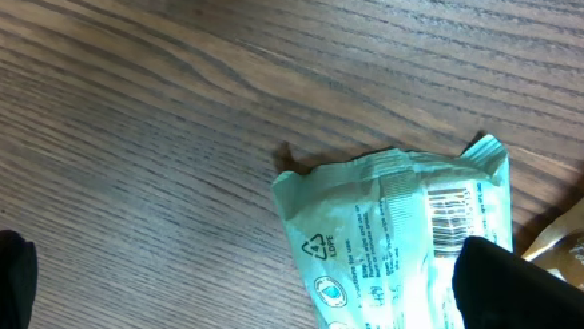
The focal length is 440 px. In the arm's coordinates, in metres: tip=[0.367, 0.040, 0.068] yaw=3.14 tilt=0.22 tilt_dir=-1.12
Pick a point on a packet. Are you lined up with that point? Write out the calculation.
Packet: at (382, 214)
Going straight down, the gripper lands at: (254, 141)
Offset right in the image: about 0.046 m
Offset up in the image: about -0.019 m
Image right, in the arm's axes = (cos(yaw), sin(yaw)) = (cos(3.14), sin(3.14)) = (-1.000, 0.002)
Image up, in the arm's axes = (-sin(yaw), cos(yaw)) = (-0.002, -1.000)
Move = offset right * image right + offset up * image up = 0.046 * (-1.000, 0.002) + (-0.019) * (-0.002, -1.000) = (-0.046, 0.019) m
Target = tip + move = (0.367, 0.040) + (-0.046, 0.019) = (0.321, 0.059) m
Length of the move = sqrt((-0.046)^2 + 0.019^2) = 0.050 m
Lined up (within 0.02 m)? 0.050 >= 0.02, so no
